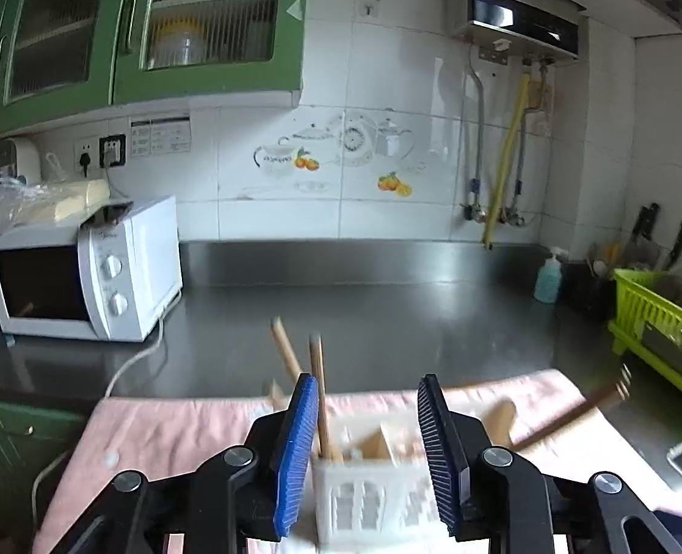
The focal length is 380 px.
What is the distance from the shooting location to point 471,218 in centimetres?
107.3

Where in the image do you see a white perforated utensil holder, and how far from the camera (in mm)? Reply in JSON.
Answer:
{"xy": [373, 496], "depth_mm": 272}

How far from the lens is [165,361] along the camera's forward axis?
2.085 ft

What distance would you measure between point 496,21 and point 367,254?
0.725m

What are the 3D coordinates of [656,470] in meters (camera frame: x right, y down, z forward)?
(0.472, 0.291, 0.361)

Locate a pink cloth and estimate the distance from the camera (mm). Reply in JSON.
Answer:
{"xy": [169, 438], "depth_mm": 439}

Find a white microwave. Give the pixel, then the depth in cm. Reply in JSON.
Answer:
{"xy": [90, 273], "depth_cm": 59.7}

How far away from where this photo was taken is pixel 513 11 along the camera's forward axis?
696 mm

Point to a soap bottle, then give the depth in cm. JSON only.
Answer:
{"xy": [547, 280], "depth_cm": 96.8}

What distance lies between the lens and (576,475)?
1.219 ft

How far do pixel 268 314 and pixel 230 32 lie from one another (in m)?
0.631

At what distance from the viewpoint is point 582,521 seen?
0.055m

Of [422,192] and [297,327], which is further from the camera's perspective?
[422,192]

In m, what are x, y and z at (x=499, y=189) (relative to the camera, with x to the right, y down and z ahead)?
(0.466, -0.265, 1.026)

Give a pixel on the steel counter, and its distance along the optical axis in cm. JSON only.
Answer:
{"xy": [364, 316], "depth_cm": 86.8}

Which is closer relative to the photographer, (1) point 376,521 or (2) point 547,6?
(1) point 376,521

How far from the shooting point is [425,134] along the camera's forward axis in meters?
0.978

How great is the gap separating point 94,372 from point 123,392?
0.383ft

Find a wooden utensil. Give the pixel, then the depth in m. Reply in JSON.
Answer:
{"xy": [572, 414], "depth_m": 0.255}

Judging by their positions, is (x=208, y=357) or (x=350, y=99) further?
(x=350, y=99)

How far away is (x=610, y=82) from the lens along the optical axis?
80.2cm

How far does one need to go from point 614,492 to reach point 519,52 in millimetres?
1122

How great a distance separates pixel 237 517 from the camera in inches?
2.46
